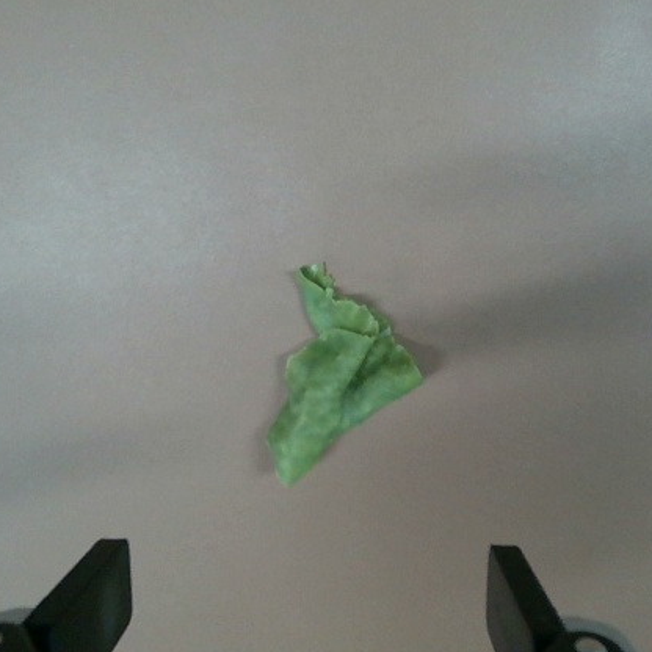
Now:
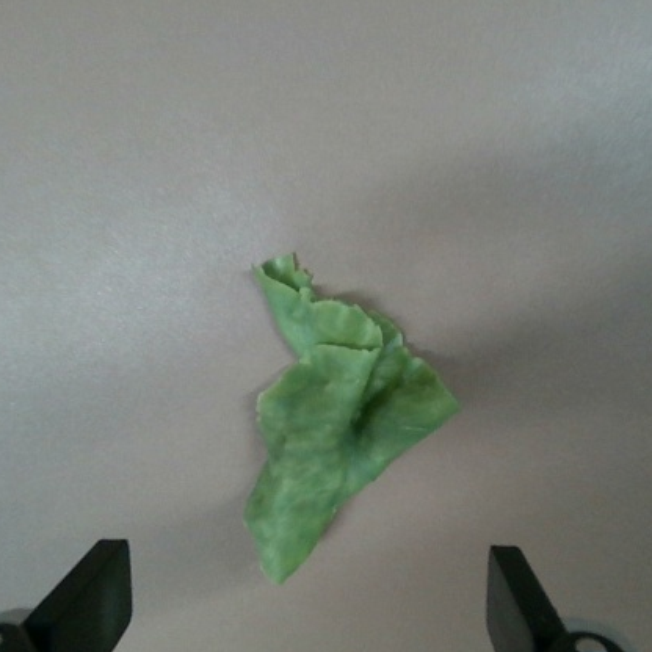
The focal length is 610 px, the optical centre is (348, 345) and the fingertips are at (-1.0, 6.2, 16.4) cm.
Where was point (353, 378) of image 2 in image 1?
[356, 353]
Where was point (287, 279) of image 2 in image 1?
[317, 280]
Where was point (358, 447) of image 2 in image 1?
[352, 400]
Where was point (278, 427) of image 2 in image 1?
[300, 380]
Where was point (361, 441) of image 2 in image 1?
[355, 396]
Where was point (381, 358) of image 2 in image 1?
[376, 342]
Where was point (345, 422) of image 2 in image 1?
[347, 382]
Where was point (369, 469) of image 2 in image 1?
[358, 415]
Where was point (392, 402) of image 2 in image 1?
[379, 372]
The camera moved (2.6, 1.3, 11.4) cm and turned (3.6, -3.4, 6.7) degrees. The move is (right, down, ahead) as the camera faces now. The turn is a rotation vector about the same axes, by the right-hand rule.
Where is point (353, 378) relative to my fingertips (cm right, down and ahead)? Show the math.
In image 1: (356, 353)
Lens distortion: small
Corrected for the turn = (356, 353) rotated by (-3.6, 3.4, -6.7) degrees = (395, 388)
Disparity in x = 395 − 353 = 42 px
Pixels from centre = 395 − 348 = 47 px
Depth = (focal length × move right − pixels from centre × move ahead) / disparity = (610 × 2.6 − 47 × 11.4) / 42 = (1586 − 535.8) / 42 = 1050.2 / 42 = 25.0 cm
Right of the camera = (x − centre x) × depth / focal length = (353 − 348) × 25.0 / 610 = 0.2 cm
Down from the camera = (y − centre y) × depth / focal length = (378 − 345) × 25.0 / 610 = 1.4 cm
From the fingertips = (right, down, depth) − fingertips = (0.2, 1.4, 25.0) − (-1.0, 6.2, 16.4) = (1.2, -4.8, 8.6) cm
If I closed now, would that point be between the fingertips? no
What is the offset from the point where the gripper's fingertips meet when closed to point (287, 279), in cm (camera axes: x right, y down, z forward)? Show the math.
In image 1: (317, 280)
Lens distortion: small
Corrected for the turn = (317, 280) rotated by (-3.6, 3.4, -6.7) degrees = (348, 320)
Disparity in x = 348 − 287 = 61 px
Pixels from centre = 348 − 348 = 0 px
Depth = (focal length × move right − pixels from centre × move ahead) / disparity = (610 × 2.6 − 0 × 11.4) / 61 = (1586 − 0) / 61 = 1586 / 61 = 26.0 cm
Right of the camera = (x − centre x) × depth / focal length = (287 − 348) × 26.0 / 610 = -2.6 cm
Down from the camera = (y − centre y) × depth / focal length = (279 − 345) × 26.0 / 610 = -2.8 cm
From the fingertips = (right, down, depth) − fingertips = (-2.6, -2.8, 26.0) − (-1.0, 6.2, 16.4) = (-1.6, -9.0, 9.6) cm
If I closed now, would that point be between the fingertips? no
